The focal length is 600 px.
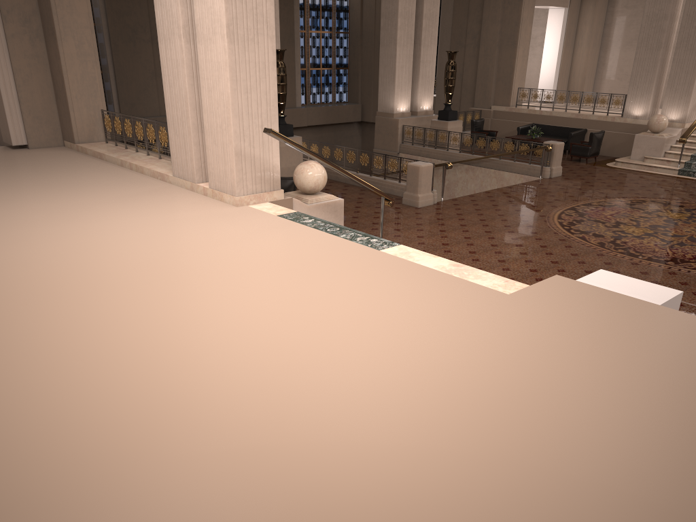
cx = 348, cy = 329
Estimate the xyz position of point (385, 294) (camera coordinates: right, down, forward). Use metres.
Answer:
(0.32, -0.30, 5.05)

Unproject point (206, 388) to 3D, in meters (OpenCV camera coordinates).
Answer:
(-0.85, 0.36, 3.63)

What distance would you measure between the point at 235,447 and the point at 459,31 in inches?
843

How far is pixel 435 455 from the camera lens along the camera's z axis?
3059 millimetres

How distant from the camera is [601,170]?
15.7 m

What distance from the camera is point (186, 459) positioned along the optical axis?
3.00 m

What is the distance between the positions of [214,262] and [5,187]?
4.79 metres

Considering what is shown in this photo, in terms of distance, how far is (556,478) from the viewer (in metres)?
2.91

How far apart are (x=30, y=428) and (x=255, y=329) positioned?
64.9 inches

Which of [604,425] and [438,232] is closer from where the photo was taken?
[604,425]

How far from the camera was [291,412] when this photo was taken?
3.41m

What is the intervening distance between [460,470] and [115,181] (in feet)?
26.0

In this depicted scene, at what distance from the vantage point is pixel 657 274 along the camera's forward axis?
8472mm

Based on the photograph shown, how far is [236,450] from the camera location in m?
3.07

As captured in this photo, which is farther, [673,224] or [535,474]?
[673,224]

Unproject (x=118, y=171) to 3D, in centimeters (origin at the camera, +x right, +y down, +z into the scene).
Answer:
(-373, -257, 975)

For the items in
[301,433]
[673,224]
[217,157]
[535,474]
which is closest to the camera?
[535,474]

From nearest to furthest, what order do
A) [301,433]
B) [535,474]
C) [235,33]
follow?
[535,474]
[301,433]
[235,33]

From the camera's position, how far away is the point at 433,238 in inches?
391

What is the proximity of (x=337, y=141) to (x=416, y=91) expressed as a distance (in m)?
7.85

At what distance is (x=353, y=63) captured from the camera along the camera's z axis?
24.9 metres

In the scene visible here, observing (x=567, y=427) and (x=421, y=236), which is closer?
(x=567, y=427)

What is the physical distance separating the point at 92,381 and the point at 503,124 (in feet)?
63.3
